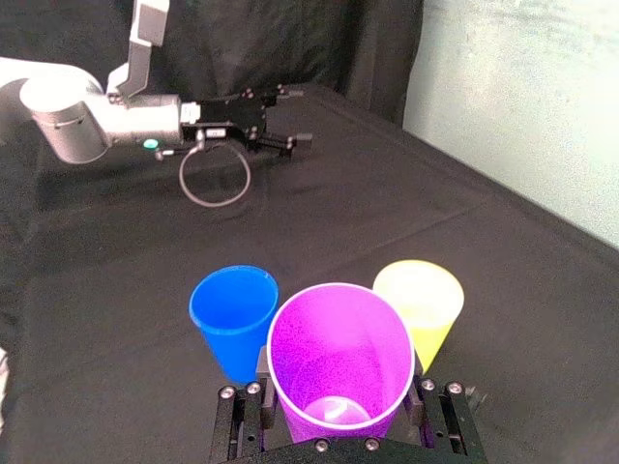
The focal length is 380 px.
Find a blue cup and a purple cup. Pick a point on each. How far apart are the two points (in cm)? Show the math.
Blue cup: pixel (233, 304), depth ≈ 31.5 cm
Purple cup: pixel (340, 352), depth ≈ 19.0 cm
Offset across the image ≈ 8.0 cm
Depth offset = 31.5 − 19.0 = 12.5 cm
Distance = √(offset across the image² + depth offset²) = √(8.0² + 12.5²) = 14.8 cm
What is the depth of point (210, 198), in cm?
52.7
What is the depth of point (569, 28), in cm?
64.2
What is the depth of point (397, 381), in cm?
17.0
